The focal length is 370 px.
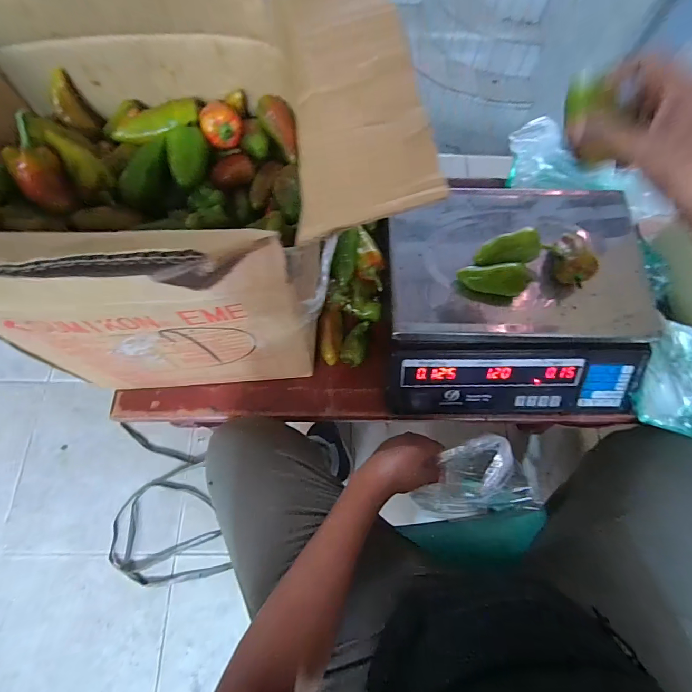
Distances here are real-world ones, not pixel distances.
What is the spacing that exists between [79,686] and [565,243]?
120.4cm

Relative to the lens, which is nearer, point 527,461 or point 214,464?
point 214,464

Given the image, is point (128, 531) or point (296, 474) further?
point (128, 531)

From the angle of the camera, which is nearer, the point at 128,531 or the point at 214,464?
the point at 214,464

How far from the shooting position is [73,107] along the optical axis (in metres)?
0.43

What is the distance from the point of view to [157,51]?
1.368ft

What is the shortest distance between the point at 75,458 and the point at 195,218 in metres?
0.85

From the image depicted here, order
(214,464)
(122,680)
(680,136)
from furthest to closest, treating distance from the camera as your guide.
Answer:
(122,680) → (214,464) → (680,136)

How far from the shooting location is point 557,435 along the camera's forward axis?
0.93 meters

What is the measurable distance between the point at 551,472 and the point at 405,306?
2.376 ft

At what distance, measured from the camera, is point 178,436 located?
0.88 meters

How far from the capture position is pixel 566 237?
48.5cm

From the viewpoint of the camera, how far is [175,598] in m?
0.80

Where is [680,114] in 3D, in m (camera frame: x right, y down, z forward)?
(0.218, -0.151, 0.241)

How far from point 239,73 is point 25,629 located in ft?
3.70

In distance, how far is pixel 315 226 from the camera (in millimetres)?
257

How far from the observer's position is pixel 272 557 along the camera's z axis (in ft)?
1.33

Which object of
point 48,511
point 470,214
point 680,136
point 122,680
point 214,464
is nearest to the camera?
point 680,136

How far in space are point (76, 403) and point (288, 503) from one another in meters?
0.81

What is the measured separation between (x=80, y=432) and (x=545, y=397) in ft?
3.43

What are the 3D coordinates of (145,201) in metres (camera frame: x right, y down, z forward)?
(-0.225, -0.163, 0.414)

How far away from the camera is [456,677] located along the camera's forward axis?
28.5 cm

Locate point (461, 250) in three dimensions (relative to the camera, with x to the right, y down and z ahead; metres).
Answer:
(0.156, -0.128, 0.497)
